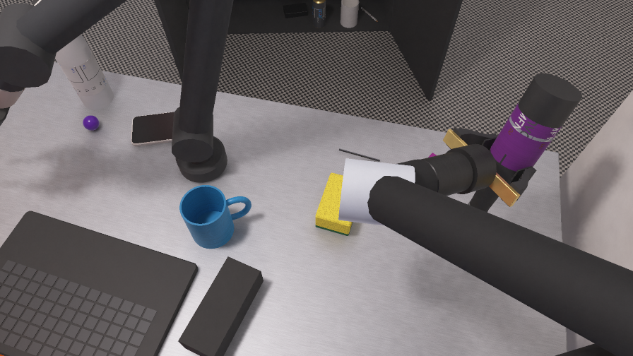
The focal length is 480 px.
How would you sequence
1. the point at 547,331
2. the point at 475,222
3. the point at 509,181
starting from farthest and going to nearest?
the point at 547,331
the point at 509,181
the point at 475,222

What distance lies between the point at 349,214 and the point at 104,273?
448 millimetres

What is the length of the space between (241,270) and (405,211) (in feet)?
1.14

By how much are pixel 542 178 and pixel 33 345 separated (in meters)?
0.86

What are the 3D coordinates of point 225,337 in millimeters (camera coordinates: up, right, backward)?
(-222, -128, -671)

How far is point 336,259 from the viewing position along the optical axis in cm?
77.8

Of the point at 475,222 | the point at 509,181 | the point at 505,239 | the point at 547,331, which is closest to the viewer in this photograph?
the point at 505,239

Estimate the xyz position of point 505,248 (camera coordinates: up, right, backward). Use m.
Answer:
(-0.053, 0.142, -0.362)

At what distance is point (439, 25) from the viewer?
1.59m

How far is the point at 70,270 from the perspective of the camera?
75.5 cm

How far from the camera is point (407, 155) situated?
88.5 centimetres

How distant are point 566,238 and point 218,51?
69.6 cm

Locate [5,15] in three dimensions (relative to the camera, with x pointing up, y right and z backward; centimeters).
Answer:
(18.6, -35.7, -55.3)

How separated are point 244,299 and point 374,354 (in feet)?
0.68

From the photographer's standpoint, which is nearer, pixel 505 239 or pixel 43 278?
pixel 505 239

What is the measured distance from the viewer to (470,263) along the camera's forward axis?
390mm

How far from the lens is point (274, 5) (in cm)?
210.6

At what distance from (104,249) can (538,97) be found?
673mm

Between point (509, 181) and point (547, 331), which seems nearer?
point (509, 181)

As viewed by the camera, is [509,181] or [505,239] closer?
[505,239]

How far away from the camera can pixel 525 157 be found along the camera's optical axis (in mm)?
622

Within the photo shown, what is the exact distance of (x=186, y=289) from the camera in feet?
2.43

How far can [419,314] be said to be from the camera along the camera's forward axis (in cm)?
73.2
